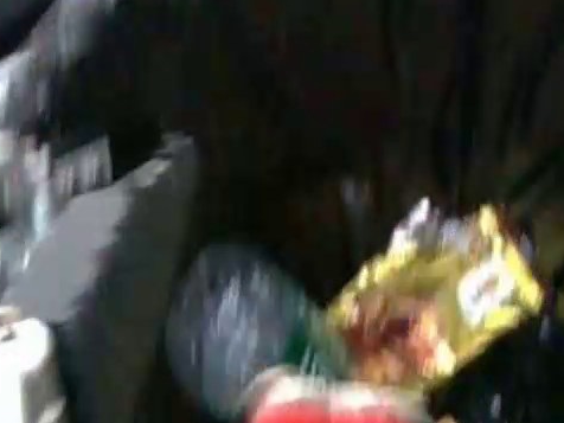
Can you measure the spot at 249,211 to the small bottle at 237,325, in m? 0.041
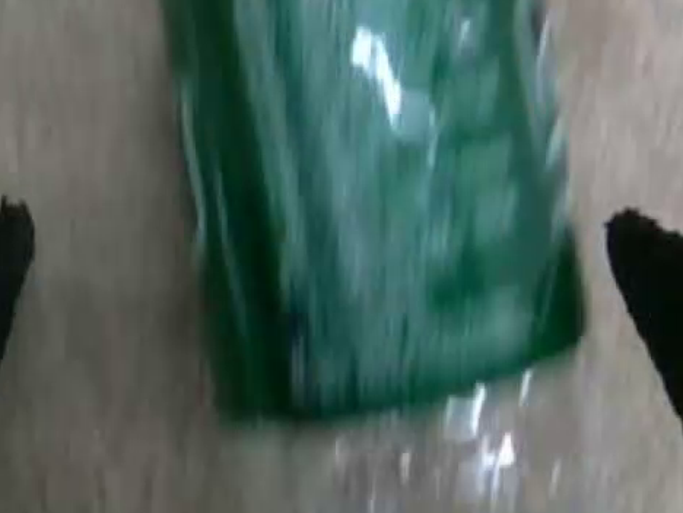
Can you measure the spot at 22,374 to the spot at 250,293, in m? 0.042
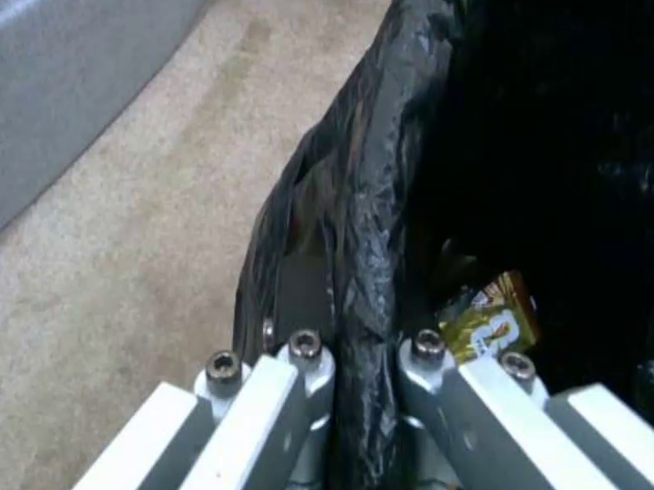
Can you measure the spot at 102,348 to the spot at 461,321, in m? 0.357
